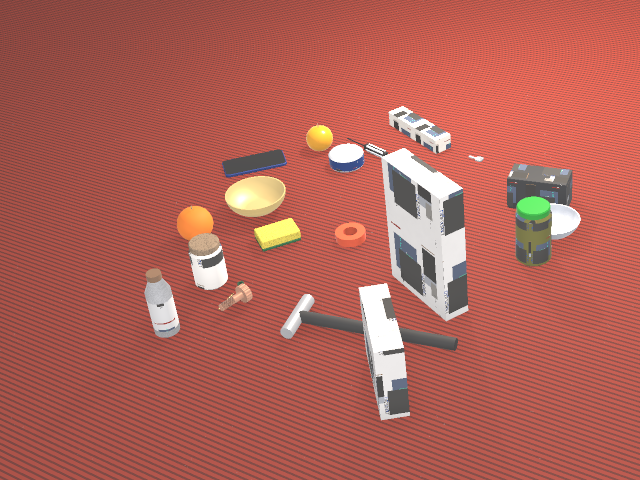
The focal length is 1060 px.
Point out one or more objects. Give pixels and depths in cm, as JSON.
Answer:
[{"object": "bottle", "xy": [161, 305], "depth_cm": 208.5}, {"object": "bowl", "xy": [255, 196], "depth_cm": 251.0}]

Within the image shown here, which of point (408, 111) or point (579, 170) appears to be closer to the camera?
point (579, 170)

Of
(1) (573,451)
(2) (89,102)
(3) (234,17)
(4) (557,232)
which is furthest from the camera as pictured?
(3) (234,17)

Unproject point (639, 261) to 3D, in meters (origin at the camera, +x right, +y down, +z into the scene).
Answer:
(0.647, 0.044, 2.158)

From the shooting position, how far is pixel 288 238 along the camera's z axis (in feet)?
7.674

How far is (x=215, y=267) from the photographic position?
2.209 m

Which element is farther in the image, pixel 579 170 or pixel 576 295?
pixel 579 170

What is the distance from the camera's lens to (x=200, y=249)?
2184mm

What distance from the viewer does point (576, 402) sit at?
185.8 centimetres

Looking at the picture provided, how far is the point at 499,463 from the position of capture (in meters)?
1.764

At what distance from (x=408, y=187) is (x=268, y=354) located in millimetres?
419

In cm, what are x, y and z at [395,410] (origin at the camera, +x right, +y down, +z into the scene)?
(13.2, 29.9, 186.5)

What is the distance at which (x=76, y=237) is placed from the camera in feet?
8.093

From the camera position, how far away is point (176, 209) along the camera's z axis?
2.516m

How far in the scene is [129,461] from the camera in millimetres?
1864

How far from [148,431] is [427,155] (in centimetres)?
103.5

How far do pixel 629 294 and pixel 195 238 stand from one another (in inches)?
34.71

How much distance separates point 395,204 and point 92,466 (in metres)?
0.747
